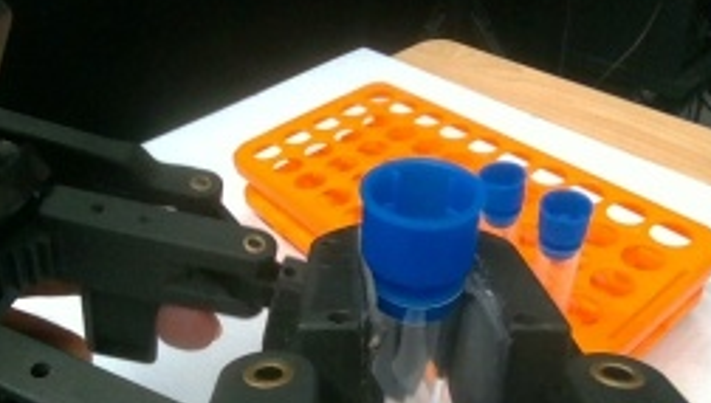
The camera is separated from the point at (18, 348) by ten centimetres.
The camera is separated from the point at (241, 159) by thirty-seven centimetres.
The camera is separated from the point at (483, 66) by fifty-eight centimetres.
The camera is separated from the point at (323, 164) by thirty-five centimetres.
